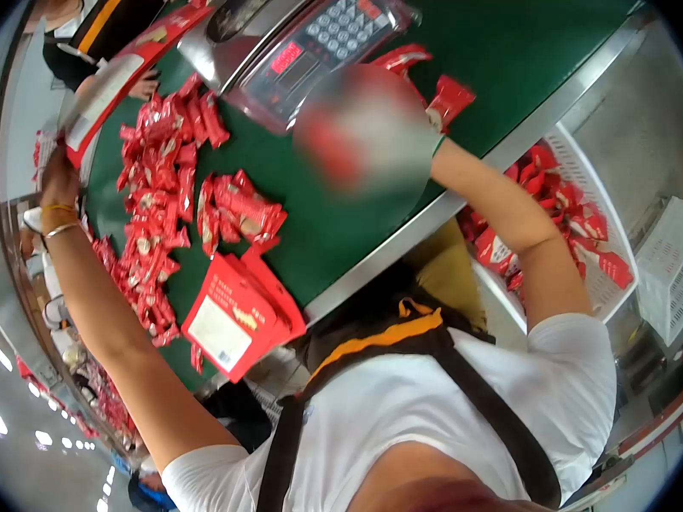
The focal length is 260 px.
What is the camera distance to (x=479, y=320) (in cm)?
51.1

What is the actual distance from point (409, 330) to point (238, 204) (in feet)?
1.131

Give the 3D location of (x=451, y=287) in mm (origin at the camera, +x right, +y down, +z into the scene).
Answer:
(236, 66, 524)

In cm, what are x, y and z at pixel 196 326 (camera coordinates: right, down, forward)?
(-38.8, 19.1, 60.9)

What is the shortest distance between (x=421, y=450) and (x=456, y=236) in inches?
18.51

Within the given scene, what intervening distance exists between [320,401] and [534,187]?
0.829 metres

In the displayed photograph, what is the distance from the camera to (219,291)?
0.558 metres

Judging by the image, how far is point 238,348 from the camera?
0.589 meters

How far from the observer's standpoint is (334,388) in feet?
0.824

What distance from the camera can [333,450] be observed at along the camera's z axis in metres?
0.179

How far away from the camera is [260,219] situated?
0.432m

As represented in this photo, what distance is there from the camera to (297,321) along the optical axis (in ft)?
1.664

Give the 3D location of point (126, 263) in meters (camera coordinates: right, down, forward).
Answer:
(-0.698, 0.024, 0.643)

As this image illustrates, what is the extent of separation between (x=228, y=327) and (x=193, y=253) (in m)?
0.203

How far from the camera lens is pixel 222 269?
1.766ft

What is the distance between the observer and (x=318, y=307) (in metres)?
0.504
